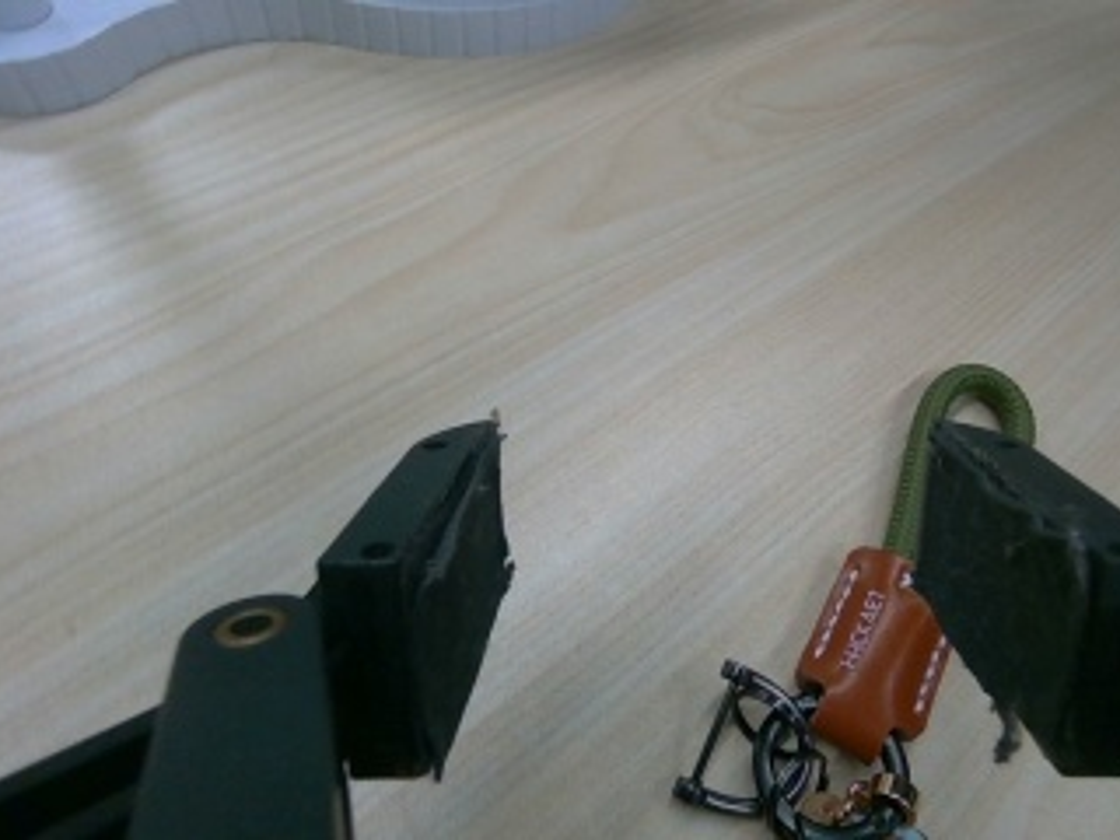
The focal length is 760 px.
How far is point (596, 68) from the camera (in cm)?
25.2
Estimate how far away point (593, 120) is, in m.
0.23
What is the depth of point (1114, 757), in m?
0.07
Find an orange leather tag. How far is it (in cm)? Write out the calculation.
Pixel: (876, 656)
Edges: (817, 630), (935, 683)
Apparent size = sqrt((935 - 817)**2 + (683 - 630)**2) = 129 px
Physical size ~ 2.3 cm
Depth = focal length * physical size / apparent size = 760 * 2.3 / 129 = 13.6 cm
